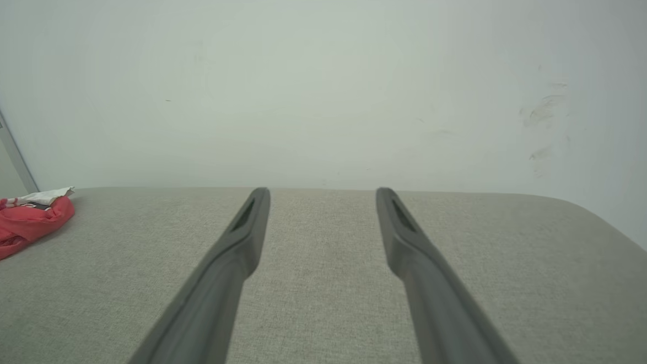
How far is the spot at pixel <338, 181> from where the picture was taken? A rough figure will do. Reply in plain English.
Looking through the camera, the spot at pixel <338, 181> is about 0.68 m away.
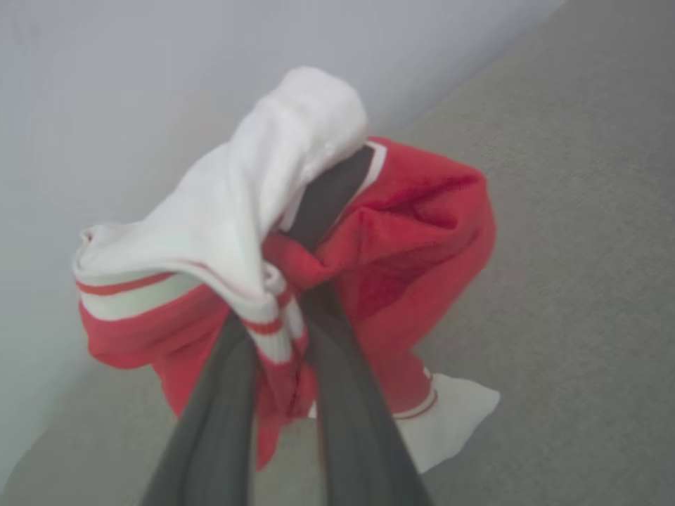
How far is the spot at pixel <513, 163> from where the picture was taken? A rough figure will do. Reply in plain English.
Looking through the camera, the spot at pixel <513, 163> is about 0.35 m away.
